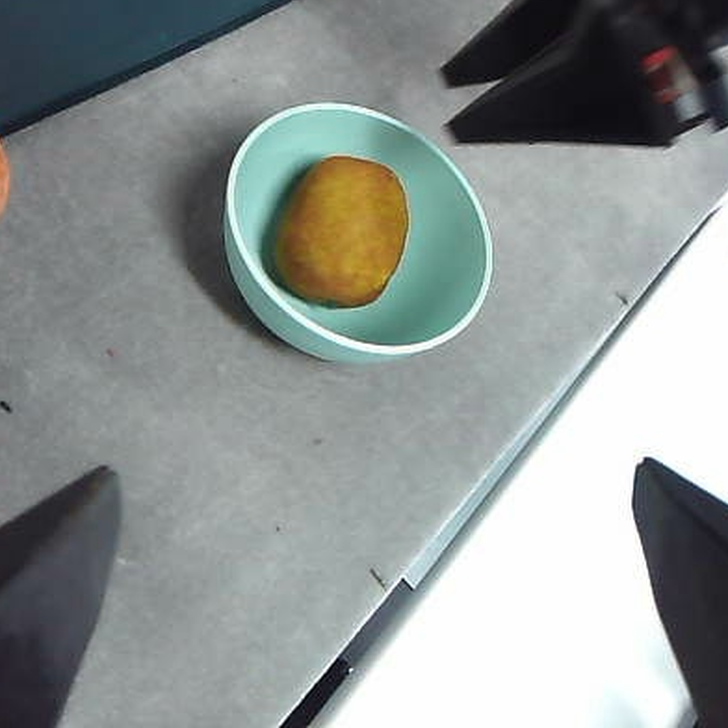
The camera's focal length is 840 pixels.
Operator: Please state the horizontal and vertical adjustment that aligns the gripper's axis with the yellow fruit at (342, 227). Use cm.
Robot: left: 1.7, then down: 3.3
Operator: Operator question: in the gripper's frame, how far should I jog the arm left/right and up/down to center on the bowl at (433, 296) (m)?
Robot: right: 0.023, then down: 0.069
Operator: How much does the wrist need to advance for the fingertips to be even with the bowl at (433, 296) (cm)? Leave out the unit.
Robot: 25.3
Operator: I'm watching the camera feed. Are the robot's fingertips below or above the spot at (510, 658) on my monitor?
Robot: above
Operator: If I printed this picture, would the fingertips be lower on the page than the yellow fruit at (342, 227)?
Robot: yes
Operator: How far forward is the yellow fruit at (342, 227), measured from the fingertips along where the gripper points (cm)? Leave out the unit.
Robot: 24.3
